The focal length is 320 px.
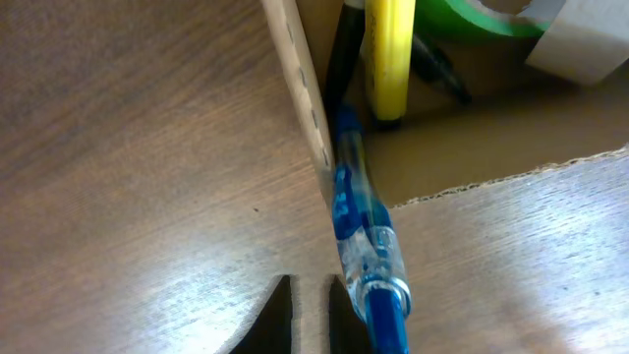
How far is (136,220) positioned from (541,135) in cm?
21.7

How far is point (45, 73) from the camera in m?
0.173

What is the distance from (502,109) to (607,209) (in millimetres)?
118

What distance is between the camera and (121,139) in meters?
0.185

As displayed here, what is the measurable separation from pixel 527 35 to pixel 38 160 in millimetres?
258

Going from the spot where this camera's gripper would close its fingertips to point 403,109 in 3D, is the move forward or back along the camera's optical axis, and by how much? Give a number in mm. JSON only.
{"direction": "forward", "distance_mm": 57}

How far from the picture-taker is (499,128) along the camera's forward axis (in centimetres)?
12.0

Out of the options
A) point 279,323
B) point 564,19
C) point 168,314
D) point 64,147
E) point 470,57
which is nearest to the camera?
point 279,323

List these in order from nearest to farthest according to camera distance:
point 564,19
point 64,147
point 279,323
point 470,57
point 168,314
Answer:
point 279,323
point 564,19
point 470,57
point 64,147
point 168,314

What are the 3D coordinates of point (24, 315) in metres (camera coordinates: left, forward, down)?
(0.214, 0.232, 0.100)

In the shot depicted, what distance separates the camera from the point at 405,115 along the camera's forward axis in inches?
6.83

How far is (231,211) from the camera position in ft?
0.655

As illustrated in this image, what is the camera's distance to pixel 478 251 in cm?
20.6

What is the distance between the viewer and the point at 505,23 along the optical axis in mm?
113

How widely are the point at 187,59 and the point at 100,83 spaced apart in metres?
0.051

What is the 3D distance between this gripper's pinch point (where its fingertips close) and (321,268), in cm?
12.1

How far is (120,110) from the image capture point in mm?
179

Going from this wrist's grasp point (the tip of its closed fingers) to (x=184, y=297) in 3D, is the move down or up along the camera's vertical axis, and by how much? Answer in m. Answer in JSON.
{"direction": "down", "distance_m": 0.050}

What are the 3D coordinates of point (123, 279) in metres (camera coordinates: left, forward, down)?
(0.133, 0.219, 0.071)

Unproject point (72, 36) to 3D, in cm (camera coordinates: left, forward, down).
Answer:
(12.8, 16.6, -7.4)

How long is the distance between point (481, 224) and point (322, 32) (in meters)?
0.149

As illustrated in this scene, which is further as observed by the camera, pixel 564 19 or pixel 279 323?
pixel 564 19

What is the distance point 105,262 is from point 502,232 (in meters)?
0.262

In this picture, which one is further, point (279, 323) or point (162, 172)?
point (162, 172)

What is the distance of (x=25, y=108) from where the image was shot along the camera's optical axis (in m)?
0.180

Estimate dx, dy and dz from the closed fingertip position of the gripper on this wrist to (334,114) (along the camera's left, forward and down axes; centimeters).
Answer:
(-1.0, 6.4, -6.5)
